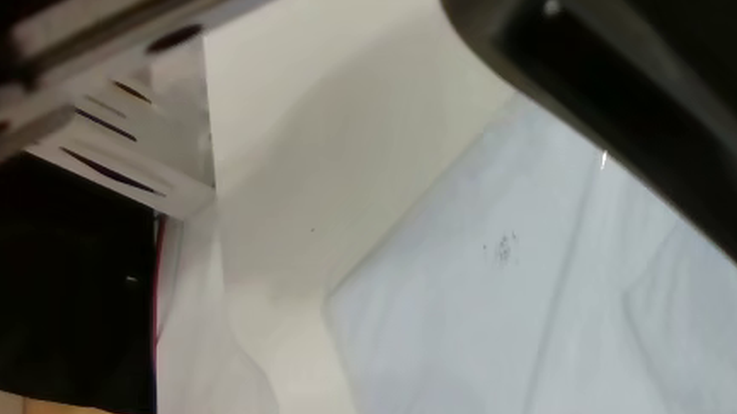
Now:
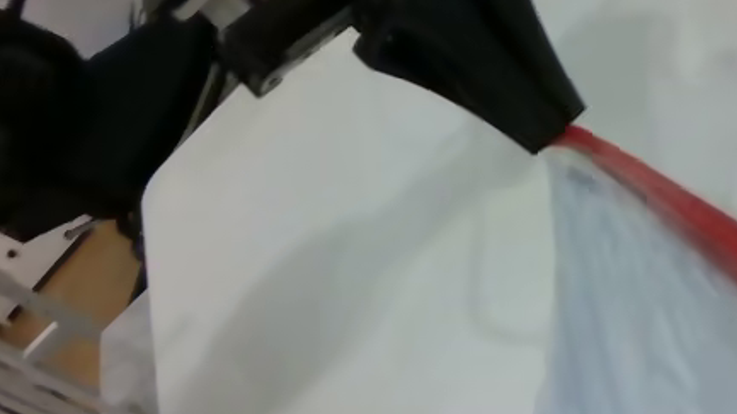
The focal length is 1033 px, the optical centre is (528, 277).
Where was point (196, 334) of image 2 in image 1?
[260, 39]
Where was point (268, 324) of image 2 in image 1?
[356, 37]
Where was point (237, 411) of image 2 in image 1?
[313, 153]
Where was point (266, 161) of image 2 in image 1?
out of view
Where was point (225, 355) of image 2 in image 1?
[298, 73]
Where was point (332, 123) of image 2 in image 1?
out of view
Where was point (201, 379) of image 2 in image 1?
[267, 101]
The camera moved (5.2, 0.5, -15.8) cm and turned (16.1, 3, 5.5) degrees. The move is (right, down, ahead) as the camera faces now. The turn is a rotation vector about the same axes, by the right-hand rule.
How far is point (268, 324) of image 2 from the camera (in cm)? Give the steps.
In image 1: (356, 37)
Lens distortion: small
With the camera's turn undone = (356, 37) rotated by (-16.1, -3, -5.5) degrees = (296, 350)
Shift in x = 296 - 268 = 28 px
Pixels from centre = 296 - 528 = -232 px
Depth = (focal length · move right - pixels from centre · move ahead) / shift = (1033 · 5.2 - (-232) · (-15.8)) / 28 = (5371.6 - 3665.6) / 28 = 1706 / 28 = 60.9 cm
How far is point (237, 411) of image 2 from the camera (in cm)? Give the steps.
In image 1: (313, 153)
Lens distortion: small
With the camera's turn undone = (313, 153) rotated by (-16.1, -3, -5.5) degrees = (256, 470)
Shift in y = 470 - 411 = 59 px
Pixels from centre = 470 - 277 = 193 px
Depth = (focal length · move down - pixels from centre · move ahead) / shift = (1033 · 0.5 - 193 · (-15.8)) / 59 = (516.5 - (-3049.4)) / 59 = 3565.9 / 59 = 60.4 cm
